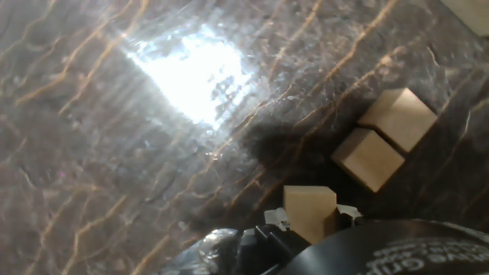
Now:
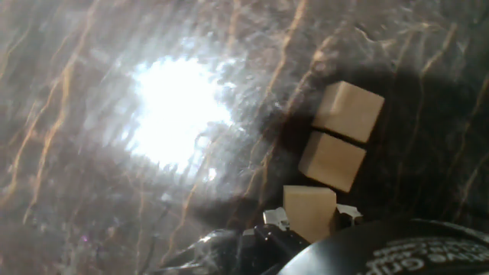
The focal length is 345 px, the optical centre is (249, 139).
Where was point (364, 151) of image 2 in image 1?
[403, 159]
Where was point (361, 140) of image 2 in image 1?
[404, 149]
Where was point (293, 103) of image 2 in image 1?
[346, 96]
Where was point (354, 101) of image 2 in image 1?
[412, 109]
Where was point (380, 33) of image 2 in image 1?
[447, 60]
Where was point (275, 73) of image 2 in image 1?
[340, 62]
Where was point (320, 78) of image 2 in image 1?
[380, 81]
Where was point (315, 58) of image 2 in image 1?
[382, 61]
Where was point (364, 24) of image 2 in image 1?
[436, 46]
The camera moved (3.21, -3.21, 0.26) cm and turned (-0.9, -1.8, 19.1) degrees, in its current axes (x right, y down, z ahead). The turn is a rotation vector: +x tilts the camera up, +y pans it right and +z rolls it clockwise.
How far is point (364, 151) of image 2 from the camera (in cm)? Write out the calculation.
Match in image 1: (403, 159)
Lens distortion: small
Without the rotation = (403, 159) rotated by (0.9, 1.8, -19.1) degrees = (413, 100)
Disparity in y = 100 - 151 = -51 px
Pixels from centre = 100 - 139 = -39 px
Depth = (focal length · move down - pixels from centre · move ahead) / disparity = (345 · (-3.21) - (-39) · 0.26) / (-51) = (-1107.45 - (-10.14)) / (-51) = -1097.31 / (-51) = 21.5 cm
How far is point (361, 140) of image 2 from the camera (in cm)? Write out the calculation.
Match in image 1: (404, 149)
Lens distortion: small
Without the rotation = (404, 149) rotated by (0.9, 1.8, -19.1) degrees = (411, 90)
Disparity in x = 411 - 361 = 50 px
Pixels from centre = 411 - 249 = 162 px
Depth = (focal length · move right - pixels from centre · move ahead) / disparity = (345 · 3.21 - 162 · 0.26) / 50 = (1107.45 - 42.12) / 50 = 1065.33 / 50 = 21.3 cm
